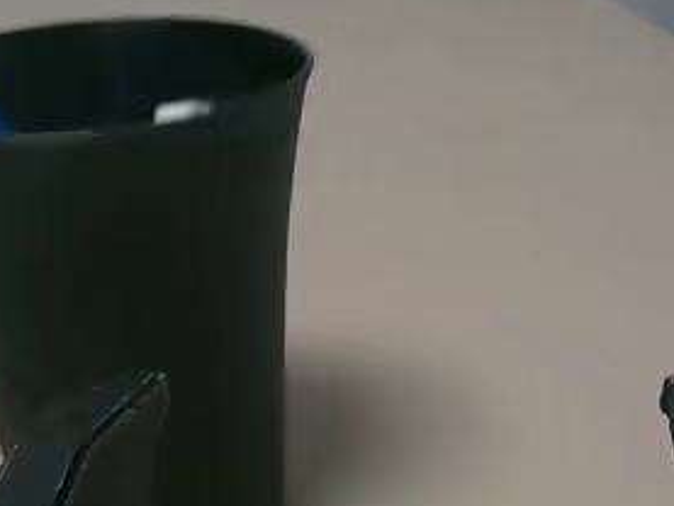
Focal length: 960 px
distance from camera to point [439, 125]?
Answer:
51 cm.
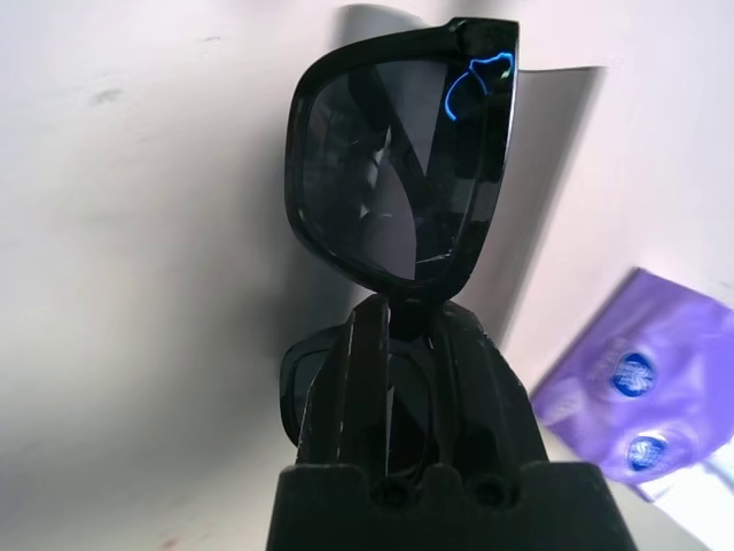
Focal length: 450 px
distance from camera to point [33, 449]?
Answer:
18 cm.
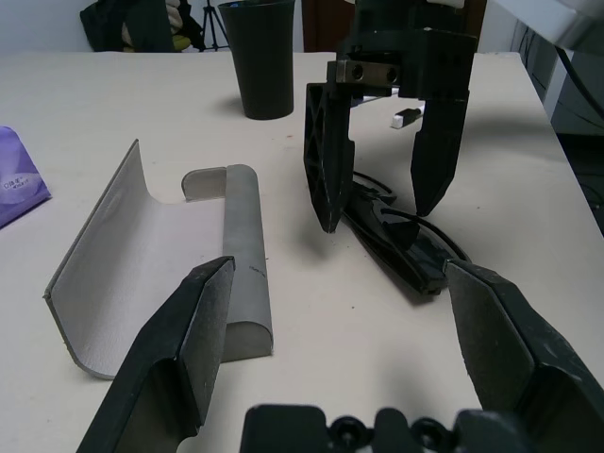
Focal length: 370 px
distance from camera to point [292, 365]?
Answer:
16 cm.
